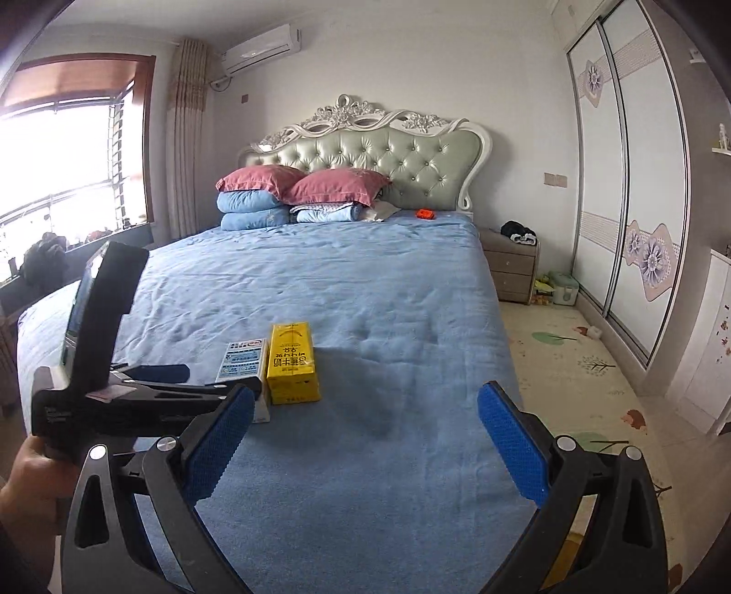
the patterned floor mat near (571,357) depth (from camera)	110.7 cm
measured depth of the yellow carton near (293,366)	27.6 cm
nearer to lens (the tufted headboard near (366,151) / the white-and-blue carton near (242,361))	the white-and-blue carton
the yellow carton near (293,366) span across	5.1 cm
